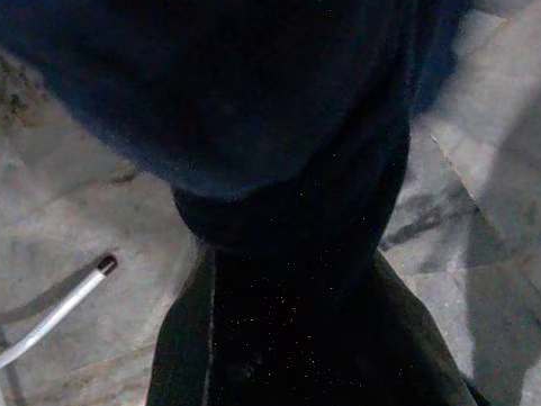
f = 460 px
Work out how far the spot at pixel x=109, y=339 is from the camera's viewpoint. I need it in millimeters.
Close to 815 mm.

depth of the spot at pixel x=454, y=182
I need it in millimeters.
It's roughly 696 mm from the lens.

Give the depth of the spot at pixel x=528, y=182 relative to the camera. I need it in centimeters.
Somewhere near 67.6 cm.

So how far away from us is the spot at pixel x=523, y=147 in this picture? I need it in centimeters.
Looks like 68.0 cm.

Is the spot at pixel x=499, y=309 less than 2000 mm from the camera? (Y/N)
Y.

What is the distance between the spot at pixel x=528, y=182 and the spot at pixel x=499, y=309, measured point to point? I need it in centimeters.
That's roughly 18.8 cm.

